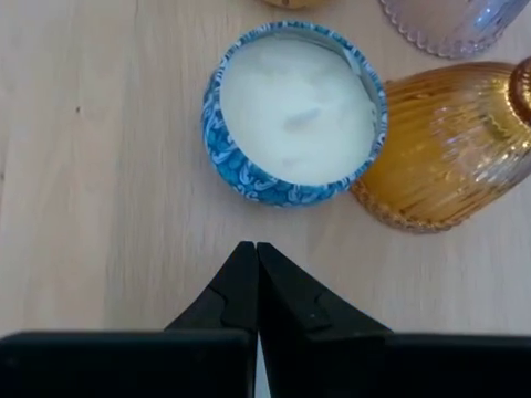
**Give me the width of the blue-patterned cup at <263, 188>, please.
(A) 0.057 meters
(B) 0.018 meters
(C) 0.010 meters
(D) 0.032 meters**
A

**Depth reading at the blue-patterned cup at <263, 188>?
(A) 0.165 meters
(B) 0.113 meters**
B

